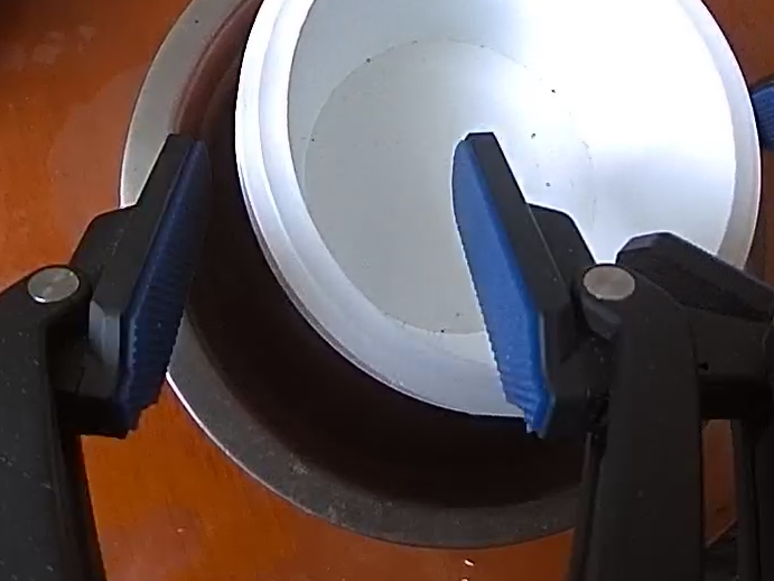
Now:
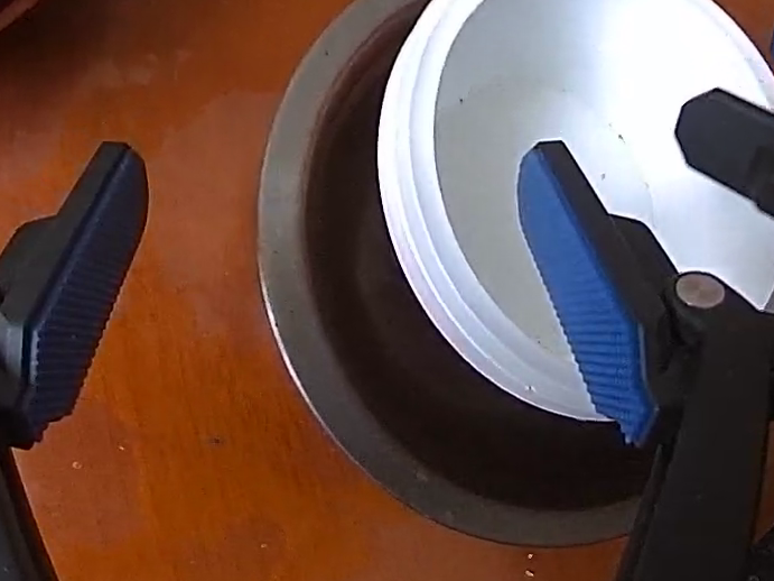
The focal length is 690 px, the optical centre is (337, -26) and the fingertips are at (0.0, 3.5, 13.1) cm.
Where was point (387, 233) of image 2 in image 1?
[247, 212]
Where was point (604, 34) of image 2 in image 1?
out of view
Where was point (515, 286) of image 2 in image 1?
[400, 271]
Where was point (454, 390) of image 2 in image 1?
[338, 378]
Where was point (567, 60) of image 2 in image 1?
[479, 10]
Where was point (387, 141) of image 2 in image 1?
[241, 112]
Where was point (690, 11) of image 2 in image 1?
out of view
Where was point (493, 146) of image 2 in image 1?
[400, 109]
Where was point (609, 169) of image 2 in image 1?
[542, 129]
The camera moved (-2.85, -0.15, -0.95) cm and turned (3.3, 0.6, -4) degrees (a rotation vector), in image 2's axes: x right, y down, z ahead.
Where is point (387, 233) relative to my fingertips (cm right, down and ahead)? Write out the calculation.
Match in image 1: (247, 212)
Lens distortion: small
With the camera's turn undone = (247, 212) rotated by (-3.3, -0.6, 4) degrees = (219, 250)
Parallax in x = 219 - 387 = -168 px
Pixels from centre = 219 - 337 = -118 px
Depth = (focal length × move right - pixels from centre × move ahead) / parallax = (690 × (-2.85) - (-118) × (-0.95)) / (-168) = (-1966.5 - 112.1) / (-168) = -2078.6 / (-168) = 12.4 cm
Right of the camera ≈ 0.9 cm
Down from the camera ≈ 4.9 cm
From the fingertips = (right, down, depth) - fingertips = (0.9, 4.9, 12.4) - (0.0, 3.5, 13.1) = (0.9, 1.4, -0.7) cm
Between the fingers? maybe
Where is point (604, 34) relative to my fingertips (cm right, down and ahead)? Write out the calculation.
Match in image 1: out of view, so can't triangulate
Estimated depth ≈ 16.8 cm
Right of the camera ≈ 6.9 cm
Down from the camera ≈ 1.5 cm
From the fingertips = (right, down, depth) - fingertips = (6.9, 1.5, 16.8) - (0.0, 3.5, 13.1) = (6.9, -2.0, 3.7) cm
Between the fingers? no
